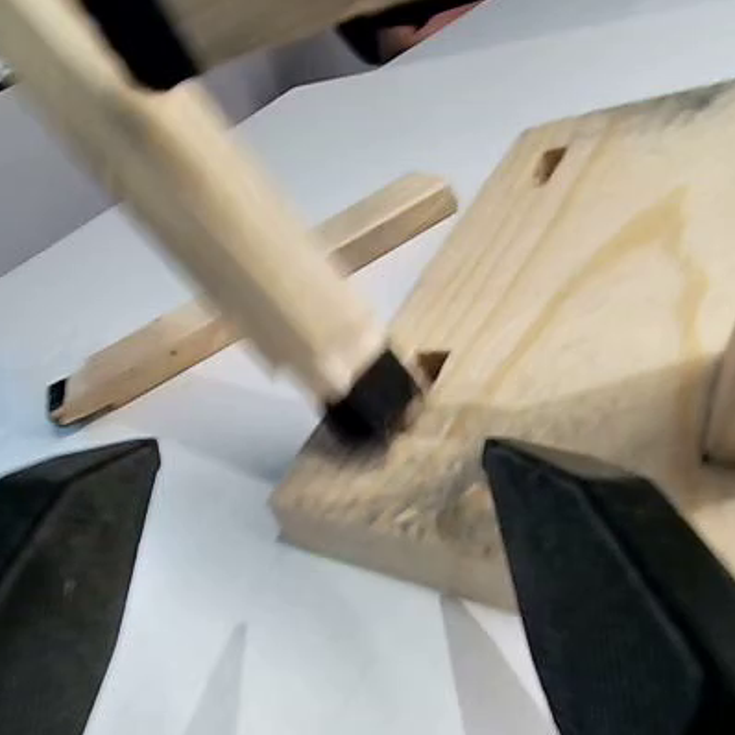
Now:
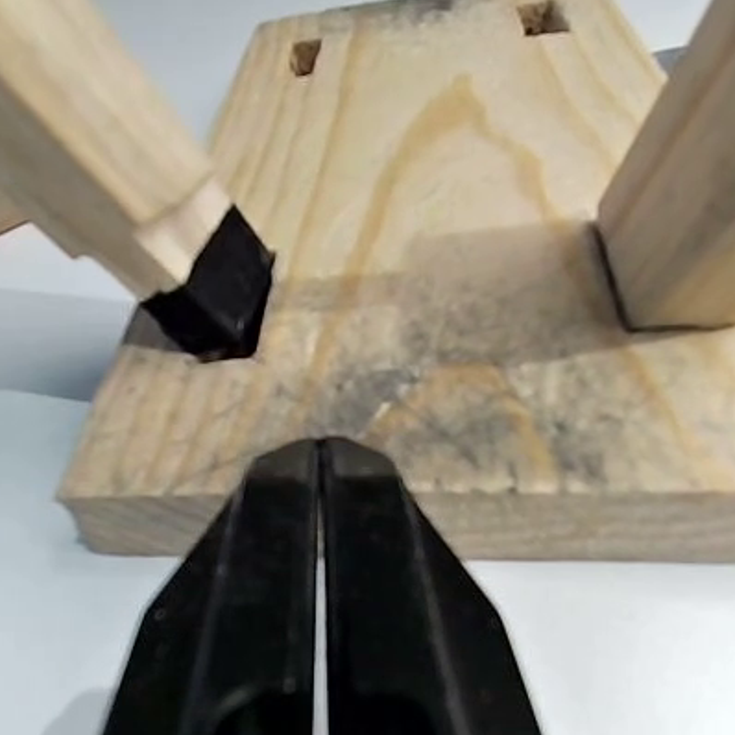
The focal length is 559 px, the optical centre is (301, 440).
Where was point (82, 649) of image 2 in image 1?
hidden
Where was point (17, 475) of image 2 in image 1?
hidden
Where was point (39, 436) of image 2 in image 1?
hidden
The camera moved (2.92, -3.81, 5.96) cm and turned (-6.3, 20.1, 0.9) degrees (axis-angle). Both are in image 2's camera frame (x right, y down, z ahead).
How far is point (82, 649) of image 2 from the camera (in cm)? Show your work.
Same point in image 1: hidden, so can't triangulate
Depth by eye ≈ 11.0 cm
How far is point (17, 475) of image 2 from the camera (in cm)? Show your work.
Same point in image 1: hidden, so can't triangulate
Depth by eye ≈ 14.0 cm
